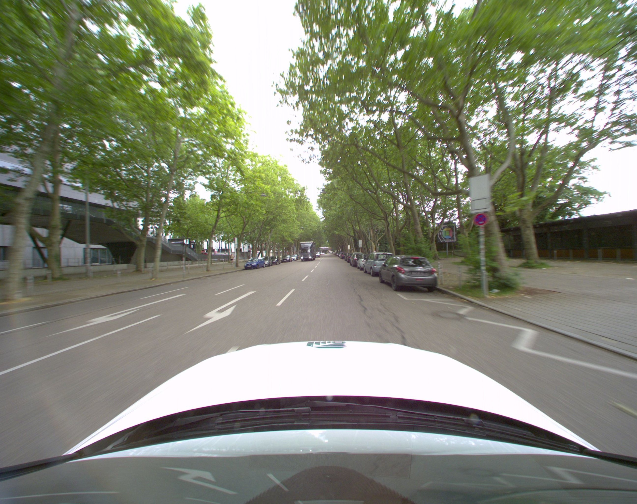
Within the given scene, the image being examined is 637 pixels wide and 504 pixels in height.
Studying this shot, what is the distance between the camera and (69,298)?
10150 millimetres

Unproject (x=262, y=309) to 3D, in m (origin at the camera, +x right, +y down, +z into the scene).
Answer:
(-1.64, 1.56, 6.43)

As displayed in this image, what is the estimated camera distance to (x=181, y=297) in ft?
30.1

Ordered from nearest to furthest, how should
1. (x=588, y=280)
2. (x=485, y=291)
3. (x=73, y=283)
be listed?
(x=485, y=291) < (x=588, y=280) < (x=73, y=283)

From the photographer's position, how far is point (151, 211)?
24.2 meters

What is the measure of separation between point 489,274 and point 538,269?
7.10 metres

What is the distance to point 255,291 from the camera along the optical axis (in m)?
9.65

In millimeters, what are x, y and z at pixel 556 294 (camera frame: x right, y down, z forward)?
(7160, 1342, 7326)

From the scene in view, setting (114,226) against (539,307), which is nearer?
(539,307)

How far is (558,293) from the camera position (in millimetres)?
7342

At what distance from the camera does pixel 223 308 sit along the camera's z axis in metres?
6.54

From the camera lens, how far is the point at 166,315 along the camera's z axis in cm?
613

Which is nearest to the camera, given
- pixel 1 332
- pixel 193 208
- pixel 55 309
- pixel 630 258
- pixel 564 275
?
pixel 1 332

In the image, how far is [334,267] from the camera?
24.6 meters

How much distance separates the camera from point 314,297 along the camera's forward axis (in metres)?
8.08

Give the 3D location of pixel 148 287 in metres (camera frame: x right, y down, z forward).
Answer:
(-10.07, 2.09, 13.75)

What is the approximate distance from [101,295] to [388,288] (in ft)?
42.8

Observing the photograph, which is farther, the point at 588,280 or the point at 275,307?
the point at 588,280

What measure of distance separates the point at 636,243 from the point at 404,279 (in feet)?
59.9

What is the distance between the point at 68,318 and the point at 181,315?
3.22 metres

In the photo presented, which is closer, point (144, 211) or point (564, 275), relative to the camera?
point (564, 275)

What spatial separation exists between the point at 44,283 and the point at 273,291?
56.1 feet

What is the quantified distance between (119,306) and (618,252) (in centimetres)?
3029
